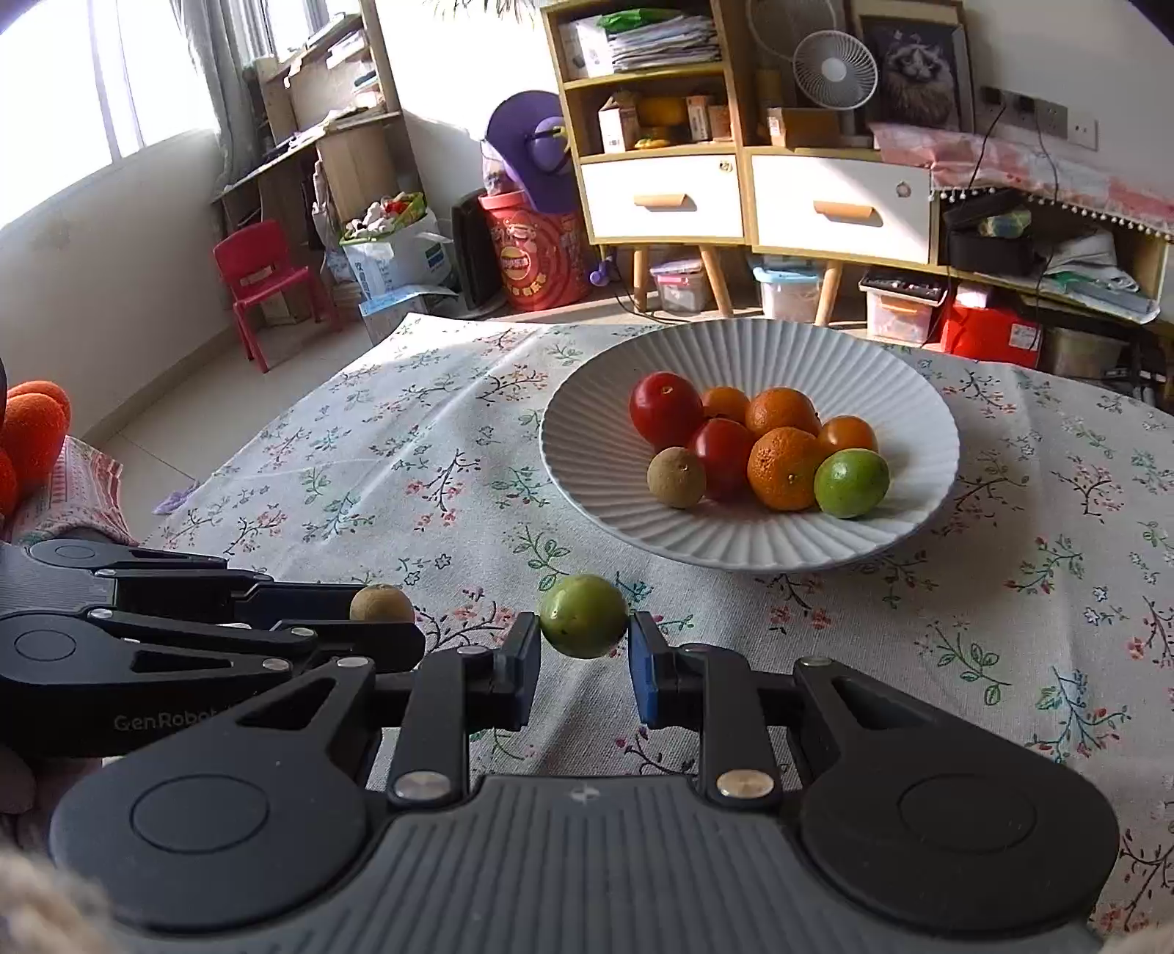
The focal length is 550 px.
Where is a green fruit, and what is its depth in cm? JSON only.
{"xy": [584, 615], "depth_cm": 13.5}
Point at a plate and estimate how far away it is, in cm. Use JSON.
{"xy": [932, 412], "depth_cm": 22.8}
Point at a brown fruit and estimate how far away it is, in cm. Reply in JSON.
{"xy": [380, 604], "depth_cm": 17.1}
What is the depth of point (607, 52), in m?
0.847
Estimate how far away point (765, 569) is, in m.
0.177
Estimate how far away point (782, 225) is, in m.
0.928
